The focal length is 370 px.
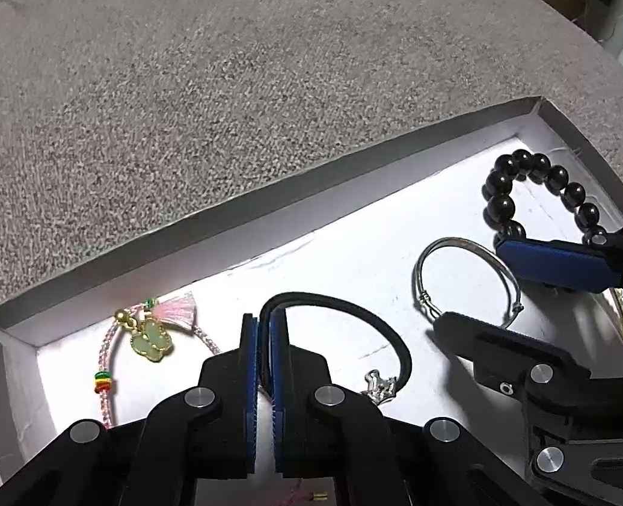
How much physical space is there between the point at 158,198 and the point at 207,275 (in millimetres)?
49

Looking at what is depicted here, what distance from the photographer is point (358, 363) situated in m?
0.129

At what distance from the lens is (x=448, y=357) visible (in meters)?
0.134

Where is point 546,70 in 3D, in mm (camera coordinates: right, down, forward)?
(236, -170, 276)

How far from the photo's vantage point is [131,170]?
0.159 m

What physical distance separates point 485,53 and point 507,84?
0.045 meters

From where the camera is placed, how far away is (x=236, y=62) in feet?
0.677

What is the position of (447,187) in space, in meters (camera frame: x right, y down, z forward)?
(0.068, -0.031, 0.173)

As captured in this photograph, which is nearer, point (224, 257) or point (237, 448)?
point (237, 448)

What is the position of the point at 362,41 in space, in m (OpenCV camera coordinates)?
(0.041, -0.153, 0.239)

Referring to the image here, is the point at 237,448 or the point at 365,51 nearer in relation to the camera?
the point at 237,448

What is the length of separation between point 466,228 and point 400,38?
0.586 ft

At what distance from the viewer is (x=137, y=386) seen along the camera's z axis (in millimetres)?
112

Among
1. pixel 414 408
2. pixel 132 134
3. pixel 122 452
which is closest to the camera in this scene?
pixel 122 452

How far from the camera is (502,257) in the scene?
0.510 feet

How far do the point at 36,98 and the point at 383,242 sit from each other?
0.227m

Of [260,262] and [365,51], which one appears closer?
[260,262]

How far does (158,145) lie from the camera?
168 millimetres

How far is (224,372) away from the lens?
3.57 inches

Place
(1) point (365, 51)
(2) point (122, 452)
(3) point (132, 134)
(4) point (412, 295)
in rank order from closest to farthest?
(2) point (122, 452) → (4) point (412, 295) → (3) point (132, 134) → (1) point (365, 51)

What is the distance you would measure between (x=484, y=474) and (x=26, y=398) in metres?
0.133

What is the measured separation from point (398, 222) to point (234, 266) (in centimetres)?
7.2

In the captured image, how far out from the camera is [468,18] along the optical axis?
0.992 ft
